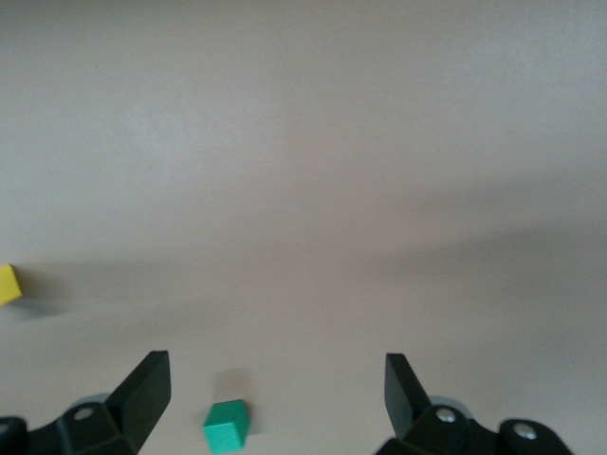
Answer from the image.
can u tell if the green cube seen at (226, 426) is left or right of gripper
For the green cube seen at (226, 426), it's left.
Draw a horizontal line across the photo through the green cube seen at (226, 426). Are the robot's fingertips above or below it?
The robot's fingertips appear above the green cube seen at (226, 426) in the photo.
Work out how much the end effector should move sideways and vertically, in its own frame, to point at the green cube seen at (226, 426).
You'd move 102 mm to the left and 269 mm down.
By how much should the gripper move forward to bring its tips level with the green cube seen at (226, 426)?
Around 340 mm to go.
